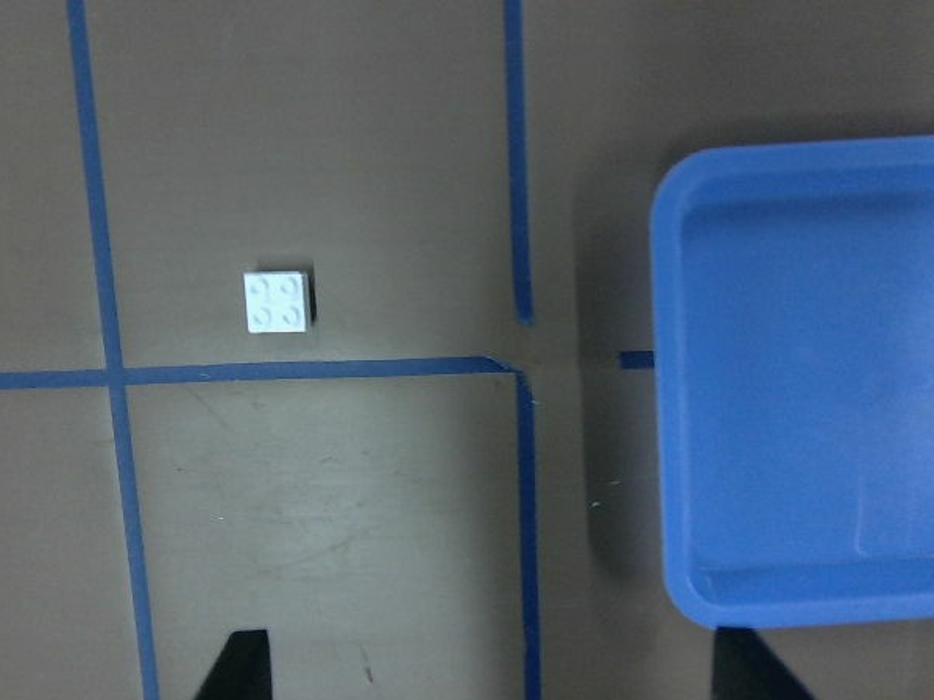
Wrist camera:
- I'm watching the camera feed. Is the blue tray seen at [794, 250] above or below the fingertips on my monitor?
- In the 2D image, the blue tray seen at [794, 250] is above the fingertips.
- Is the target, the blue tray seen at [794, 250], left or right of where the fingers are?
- Pretty sure it's right.
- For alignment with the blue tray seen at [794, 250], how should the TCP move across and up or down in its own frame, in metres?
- You'd move 0.189 m right and 0.101 m up.
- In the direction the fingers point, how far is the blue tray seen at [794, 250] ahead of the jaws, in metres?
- 0.268 m or so.
